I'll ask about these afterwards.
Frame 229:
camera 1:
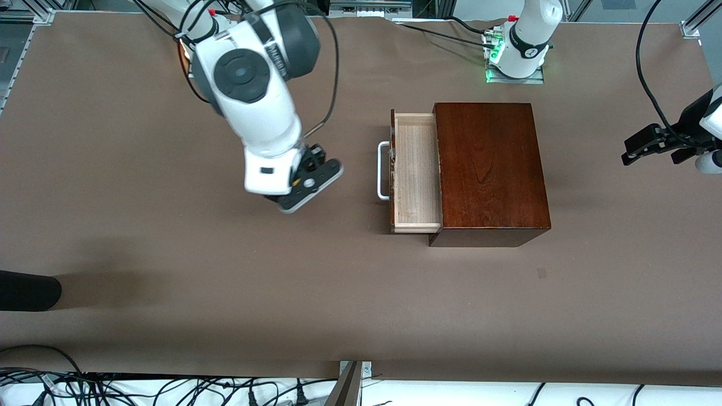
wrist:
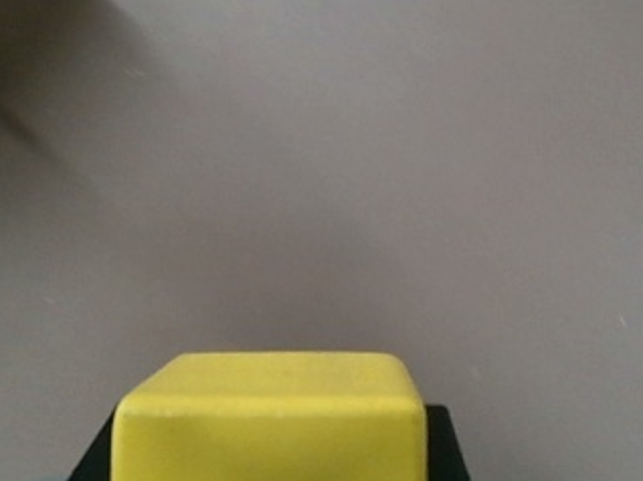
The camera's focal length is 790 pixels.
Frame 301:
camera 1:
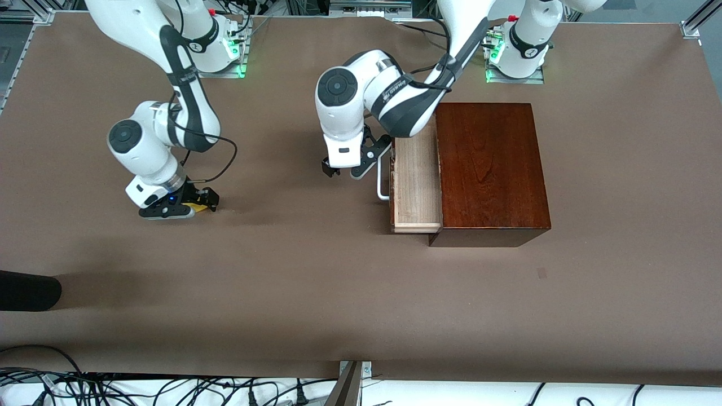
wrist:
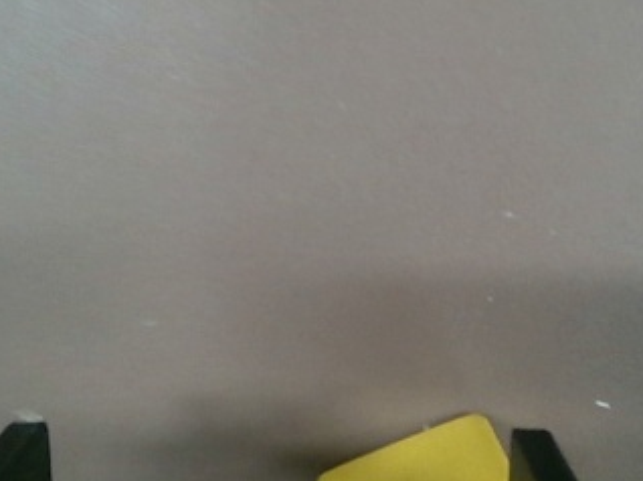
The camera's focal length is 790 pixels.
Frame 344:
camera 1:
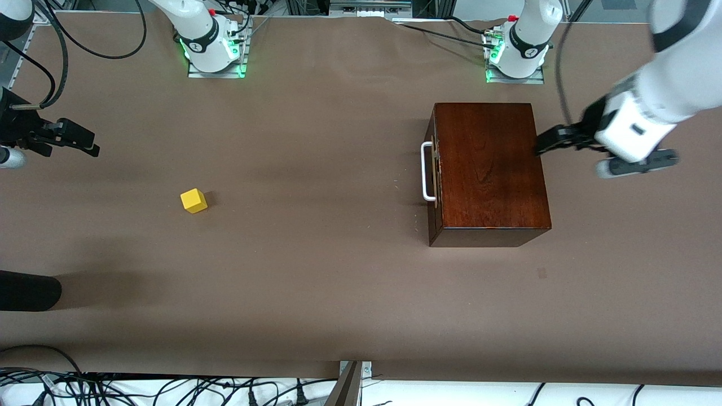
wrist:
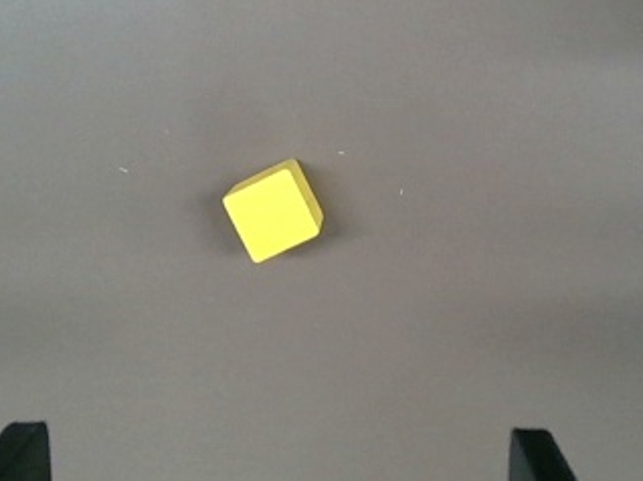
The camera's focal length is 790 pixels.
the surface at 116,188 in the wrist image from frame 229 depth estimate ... 479mm
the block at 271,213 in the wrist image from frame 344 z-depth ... 512mm
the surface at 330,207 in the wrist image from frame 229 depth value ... 476mm
